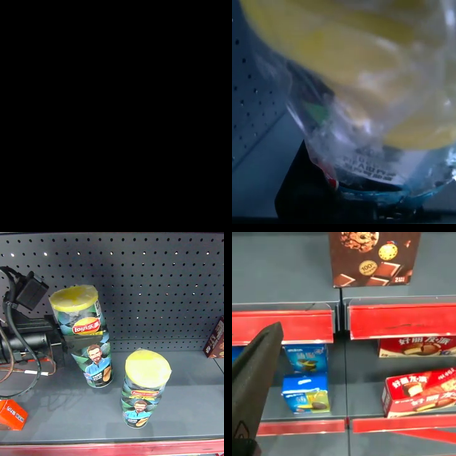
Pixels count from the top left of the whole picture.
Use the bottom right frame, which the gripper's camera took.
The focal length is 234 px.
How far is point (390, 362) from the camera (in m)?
0.690
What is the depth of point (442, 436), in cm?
88.7
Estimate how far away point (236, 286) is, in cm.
27.7
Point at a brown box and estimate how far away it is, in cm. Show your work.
Pixel: (375, 245)
Endpoints: (330, 248), (417, 248)
Span in pixels = 417 - 330 = 87 px
Real span ≈ 9.6 cm
Distance from the camera = focal length × real span / span in pixels = 234 × 9.6 / 87 = 25.8 cm
